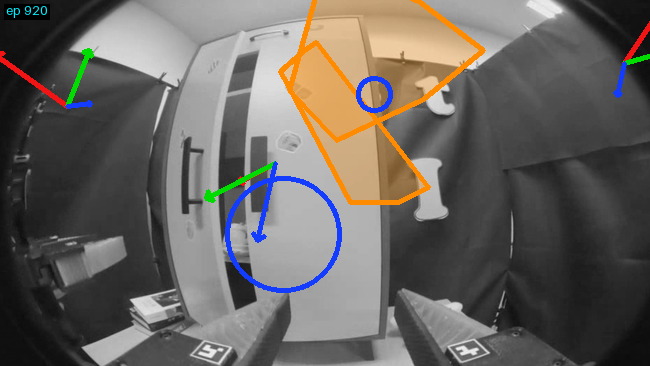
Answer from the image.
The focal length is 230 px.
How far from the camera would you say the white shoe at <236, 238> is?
Approximately 42.6 cm

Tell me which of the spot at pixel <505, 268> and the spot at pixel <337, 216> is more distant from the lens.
The spot at pixel <505, 268>

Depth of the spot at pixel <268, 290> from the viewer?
Approximately 36.8 cm

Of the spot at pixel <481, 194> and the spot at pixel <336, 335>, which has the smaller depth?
The spot at pixel <336, 335>

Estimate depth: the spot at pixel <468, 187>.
Approximately 87.9 cm

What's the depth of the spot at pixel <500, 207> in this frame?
Approximately 82.7 cm

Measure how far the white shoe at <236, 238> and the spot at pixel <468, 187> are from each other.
Approximately 97.5 cm

